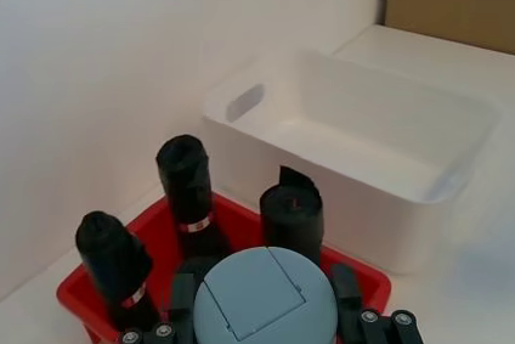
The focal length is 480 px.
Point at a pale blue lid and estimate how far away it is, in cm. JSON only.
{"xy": [265, 313], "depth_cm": 16.8}
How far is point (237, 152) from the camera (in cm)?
53.8
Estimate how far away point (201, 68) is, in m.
0.62
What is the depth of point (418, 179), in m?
0.59
